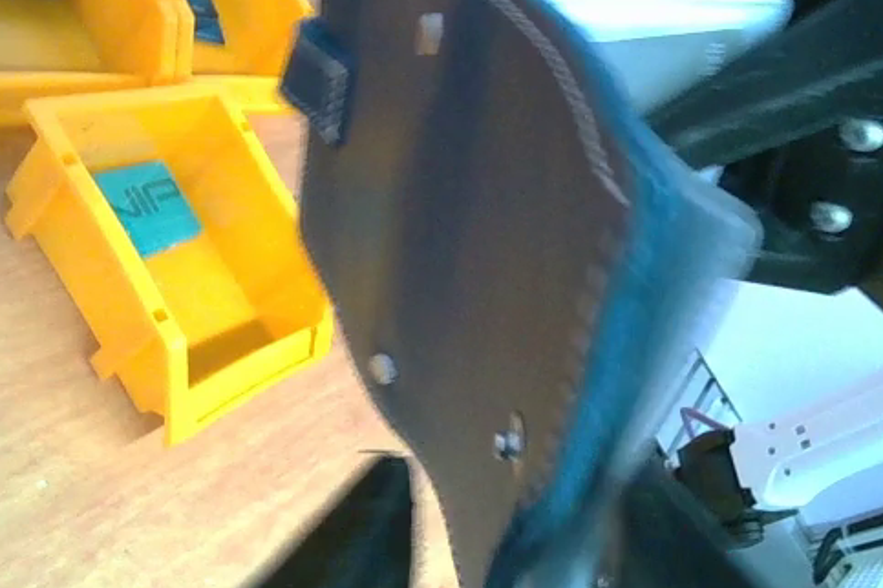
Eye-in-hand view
Tell me how wide the yellow bin located at (202, 324) is. [centimetres] Tell me briefly.
Answer:
12.8 centimeters, roughly.
The yellow bin located at (202, 324): how long? [centimetres] Tell me briefly.
Answer:
Roughly 18.3 centimeters.
Estimate the distance between the camera and the yellow bin located at (202, 324). [centimetres] Tell me briefly.
Answer:
Roughly 43.7 centimeters.
